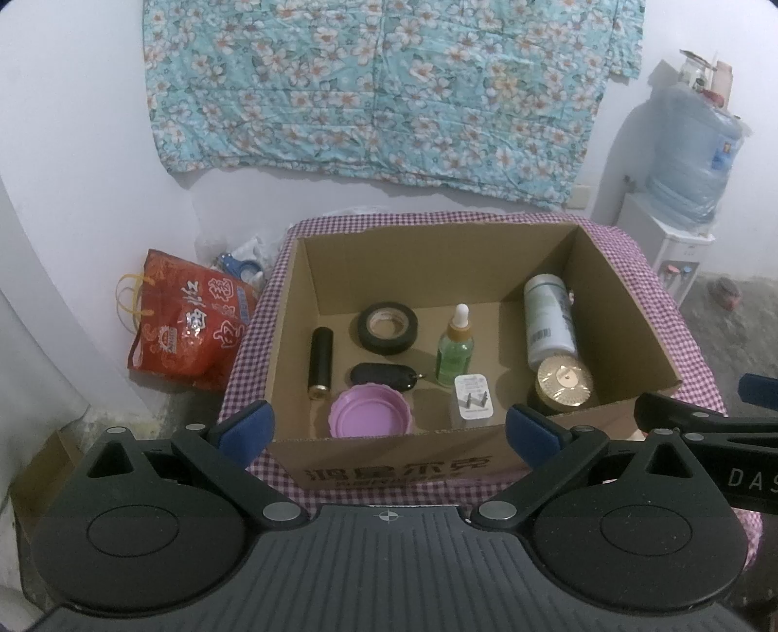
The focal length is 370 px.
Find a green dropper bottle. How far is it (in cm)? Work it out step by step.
Location: (455, 353)
Edges: (439, 342), (473, 348)
Size in the image = √((473 - 439)² + (348 - 342)²) = 35 px
Actual size ≈ 3.0 cm
Distance from the camera = focal length × actual size / size in the image = 370 × 3.0 / 35 = 31.7 cm
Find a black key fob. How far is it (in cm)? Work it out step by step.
Location: (382, 377)
Edges: (349, 372), (418, 380)
Size in the image = √((418 - 349)² + (380 - 372)²) = 69 px
Actual size ≈ 6.5 cm
Distance from the camera = focal length × actual size / size in the image = 370 × 6.5 / 69 = 34.9 cm
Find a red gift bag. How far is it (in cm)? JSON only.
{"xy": [190, 321], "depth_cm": 67.2}
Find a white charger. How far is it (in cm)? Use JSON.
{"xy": [474, 401], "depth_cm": 27.6}
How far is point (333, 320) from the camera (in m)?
0.402
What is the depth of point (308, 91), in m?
0.750
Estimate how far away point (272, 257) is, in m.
1.048
